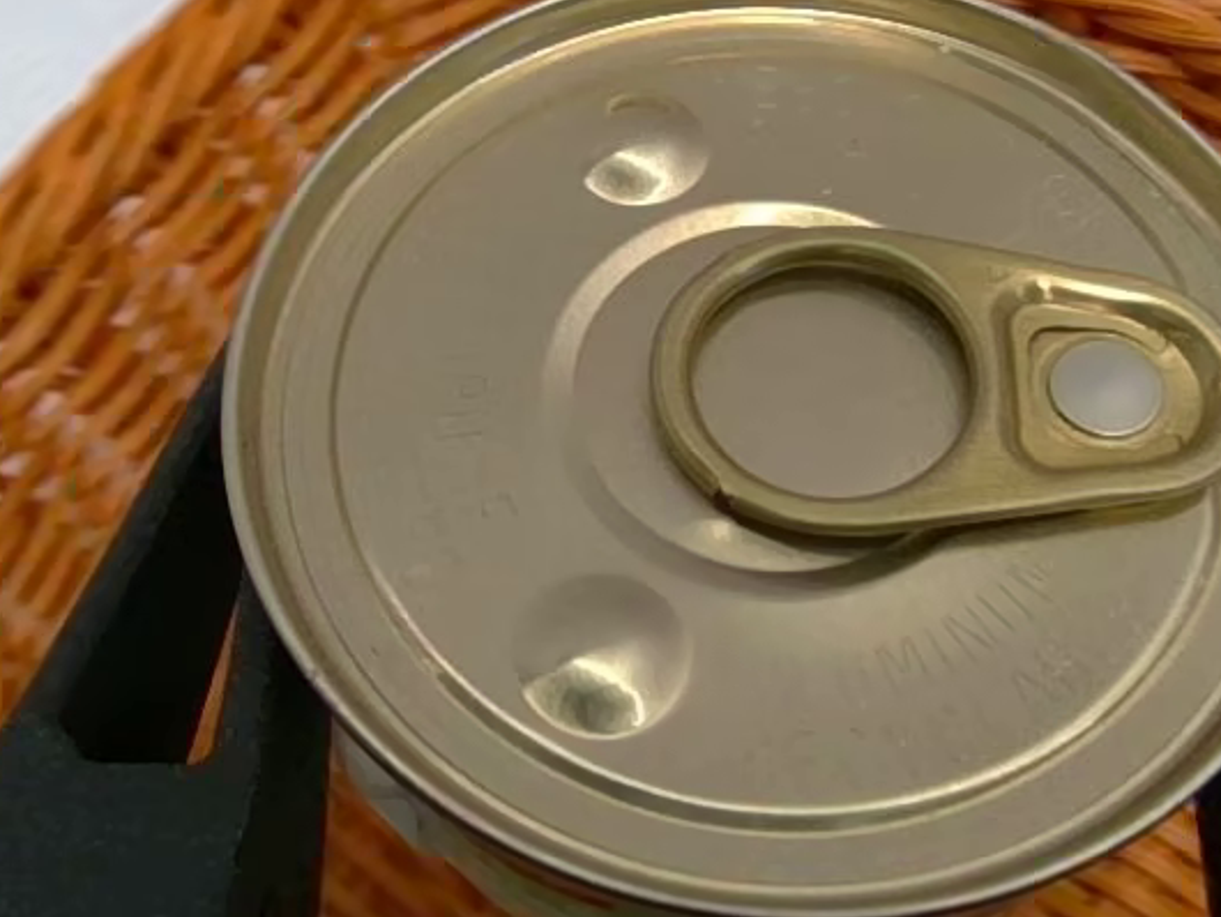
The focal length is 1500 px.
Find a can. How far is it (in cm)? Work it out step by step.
Location: (791, 413)
Edge pixels: (532, 8), (1034, 886)
Size in the image = √((1034 − 532)² + (886 − 8)²) = 1011 px
True size ≈ 6.5 cm
Distance = focal length × true size ÷ size in the image = 1500 × 6.5 ÷ 1011 = 9.6 cm
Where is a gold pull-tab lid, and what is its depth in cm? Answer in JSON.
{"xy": [1109, 413], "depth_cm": 8.8}
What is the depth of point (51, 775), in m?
0.08
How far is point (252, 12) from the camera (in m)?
0.20
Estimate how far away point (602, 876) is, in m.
0.08
